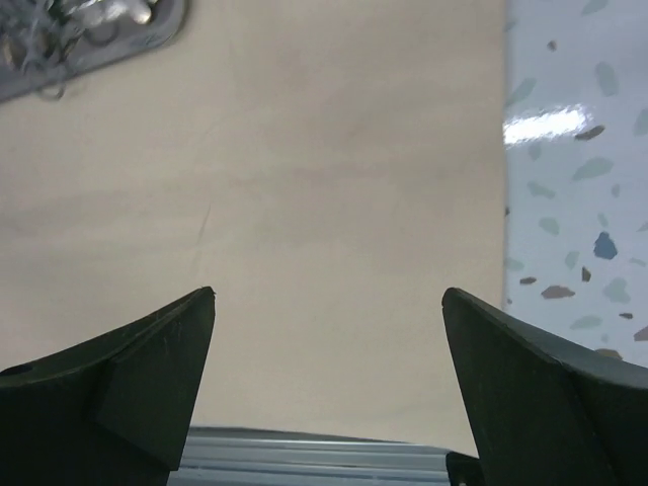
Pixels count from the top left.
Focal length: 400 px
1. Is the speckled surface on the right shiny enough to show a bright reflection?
Yes, it is.
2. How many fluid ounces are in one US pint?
16 fluid ounces
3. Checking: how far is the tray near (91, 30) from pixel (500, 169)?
It's about 26.7 cm.
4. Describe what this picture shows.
Two dark gripper fingers hover over a plain beige surface, with part of a metal tray of shiny items at the top left and a pale speckled surface on the right.
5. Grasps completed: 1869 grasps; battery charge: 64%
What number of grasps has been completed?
1869 grasps have been completed.
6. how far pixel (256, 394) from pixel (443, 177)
Around 29.5 cm.
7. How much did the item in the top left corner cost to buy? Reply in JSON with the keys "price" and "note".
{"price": null, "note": "The photo can't show what it cost."}
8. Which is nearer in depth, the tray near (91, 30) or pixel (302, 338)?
The tray near (91, 30) sits closer.
